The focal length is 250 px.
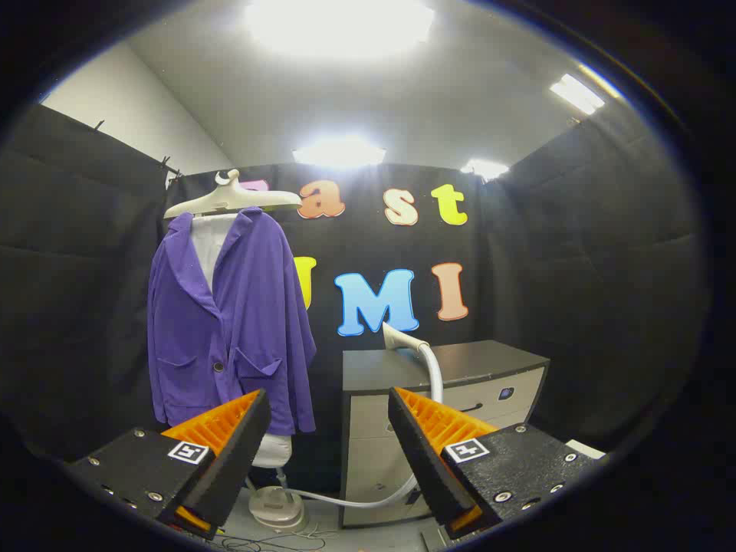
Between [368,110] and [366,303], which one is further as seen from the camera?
[368,110]

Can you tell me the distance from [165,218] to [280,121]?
269.2 cm

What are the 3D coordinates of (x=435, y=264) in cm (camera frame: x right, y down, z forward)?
(31.1, -6.0, 113.2)

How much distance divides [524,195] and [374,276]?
2.907 ft

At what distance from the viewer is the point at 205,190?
1020 mm

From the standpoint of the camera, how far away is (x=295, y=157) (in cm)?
293.2

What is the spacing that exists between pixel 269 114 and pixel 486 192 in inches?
99.17

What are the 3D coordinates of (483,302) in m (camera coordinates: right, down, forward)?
(0.568, 0.139, 1.132)

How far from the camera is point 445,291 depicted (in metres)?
1.113

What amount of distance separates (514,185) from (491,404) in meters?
1.154

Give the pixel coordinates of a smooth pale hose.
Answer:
(372, 504)

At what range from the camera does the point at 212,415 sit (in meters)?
0.088

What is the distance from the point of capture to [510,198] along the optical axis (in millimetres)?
1094

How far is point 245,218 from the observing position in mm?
469

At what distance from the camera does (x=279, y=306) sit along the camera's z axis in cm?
46.4

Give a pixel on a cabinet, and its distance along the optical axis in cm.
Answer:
(490, 360), 55.5 cm

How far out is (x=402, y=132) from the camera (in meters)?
2.645

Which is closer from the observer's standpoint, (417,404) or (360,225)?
(417,404)

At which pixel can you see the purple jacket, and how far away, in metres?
[229,322], 0.424 metres
